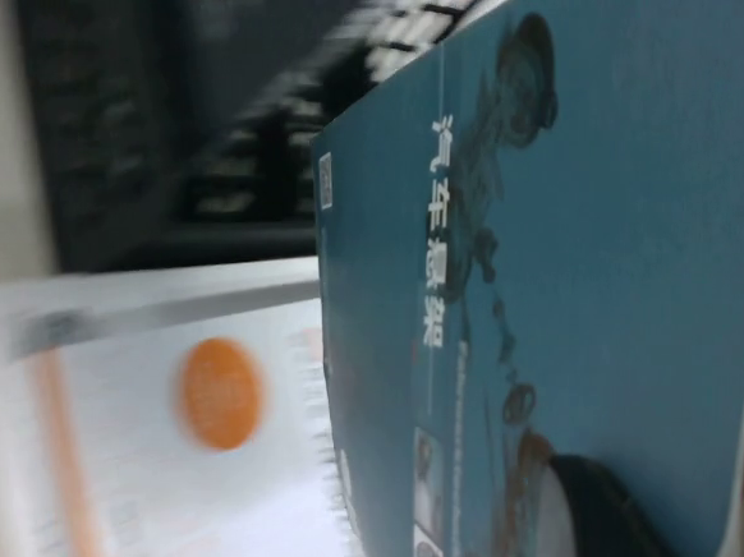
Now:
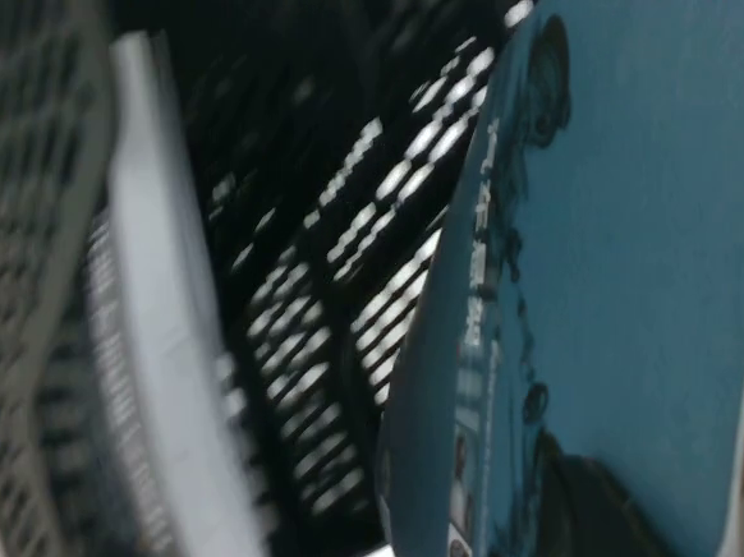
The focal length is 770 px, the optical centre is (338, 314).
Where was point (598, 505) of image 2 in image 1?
on the gripper
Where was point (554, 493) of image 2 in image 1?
on the gripper
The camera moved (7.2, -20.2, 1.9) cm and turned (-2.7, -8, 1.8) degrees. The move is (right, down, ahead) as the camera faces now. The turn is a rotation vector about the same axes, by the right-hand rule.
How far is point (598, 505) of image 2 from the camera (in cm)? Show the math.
In image 1: it moves with the camera, so can't triangulate
Estimated depth ≈ 9.3 cm
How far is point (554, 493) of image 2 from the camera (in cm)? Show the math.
In image 1: it moves with the camera, so can't triangulate
Estimated depth ≈ 10.5 cm
